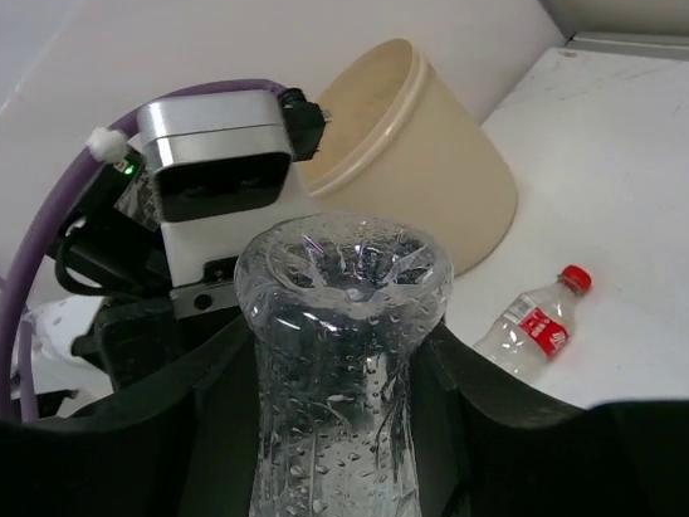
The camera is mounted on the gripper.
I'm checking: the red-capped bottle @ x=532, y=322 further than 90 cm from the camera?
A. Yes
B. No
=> B
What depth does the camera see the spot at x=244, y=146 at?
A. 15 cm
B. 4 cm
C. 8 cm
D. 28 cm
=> A
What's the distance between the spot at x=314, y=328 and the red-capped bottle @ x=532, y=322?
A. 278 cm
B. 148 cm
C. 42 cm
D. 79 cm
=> C
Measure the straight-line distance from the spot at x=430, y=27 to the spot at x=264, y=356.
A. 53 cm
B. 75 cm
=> B
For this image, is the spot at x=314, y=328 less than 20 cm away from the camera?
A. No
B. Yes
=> B
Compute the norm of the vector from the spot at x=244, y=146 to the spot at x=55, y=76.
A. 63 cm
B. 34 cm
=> A
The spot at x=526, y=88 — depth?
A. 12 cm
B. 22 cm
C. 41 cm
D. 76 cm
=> D
